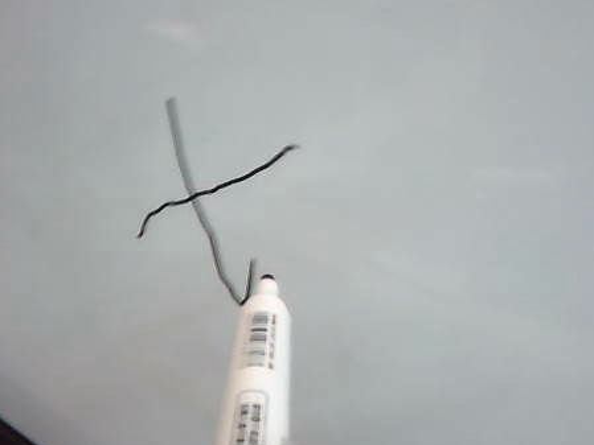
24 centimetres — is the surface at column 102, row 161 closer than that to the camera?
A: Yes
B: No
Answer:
B
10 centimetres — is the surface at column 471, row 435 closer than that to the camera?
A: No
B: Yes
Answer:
A
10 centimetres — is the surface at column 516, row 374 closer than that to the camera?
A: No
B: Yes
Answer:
A
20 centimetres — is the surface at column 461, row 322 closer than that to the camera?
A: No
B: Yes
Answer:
A
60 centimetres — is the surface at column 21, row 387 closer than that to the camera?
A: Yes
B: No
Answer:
A
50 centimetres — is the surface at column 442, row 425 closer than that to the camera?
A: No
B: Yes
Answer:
B
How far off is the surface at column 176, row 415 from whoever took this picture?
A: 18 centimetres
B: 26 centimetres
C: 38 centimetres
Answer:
C
